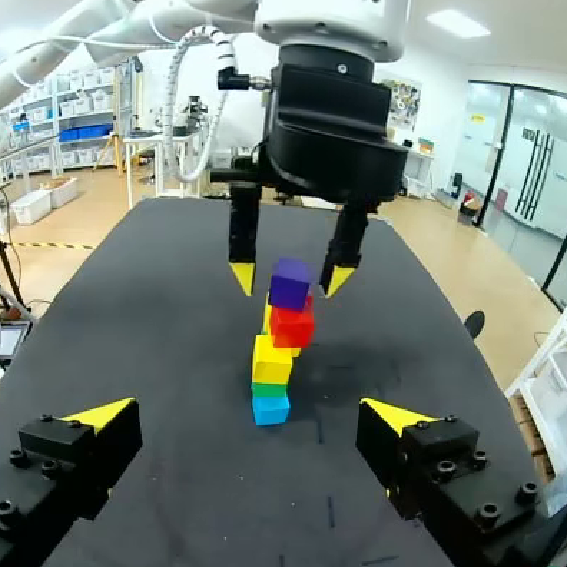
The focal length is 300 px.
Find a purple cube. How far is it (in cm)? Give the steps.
Location: (289, 282)
Edges: (285, 308), (295, 259)
Size in the image = √((295 - 285)² + (308 - 259)²) = 50 px
True size ≈ 4.1 cm
Depth = focal length · true size / size in the image = 300 · 4.1 / 50 = 24.6 cm
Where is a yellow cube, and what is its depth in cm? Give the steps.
Location: (271, 361)
Edges: (272, 338), (272, 383)
Size in the image = 383 - 338 = 45 px
True size ≈ 3.9 cm
Depth = focal length · true size / size in the image = 300 · 3.9 / 45 = 26.0 cm
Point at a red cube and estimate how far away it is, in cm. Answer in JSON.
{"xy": [289, 325], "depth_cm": 23.8}
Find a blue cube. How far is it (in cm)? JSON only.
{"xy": [271, 408], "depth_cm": 27.0}
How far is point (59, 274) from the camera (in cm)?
170.5
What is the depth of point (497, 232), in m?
3.172
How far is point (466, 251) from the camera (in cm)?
268.8
